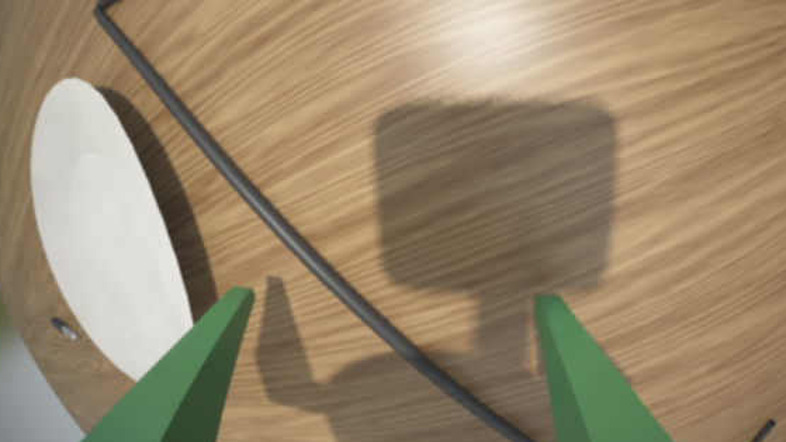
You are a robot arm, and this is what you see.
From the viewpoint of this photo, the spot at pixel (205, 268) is 11 cm away.
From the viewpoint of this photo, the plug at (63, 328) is 17 cm away.
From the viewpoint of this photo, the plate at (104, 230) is 12 cm away.
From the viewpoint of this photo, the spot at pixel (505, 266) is 9 cm away.
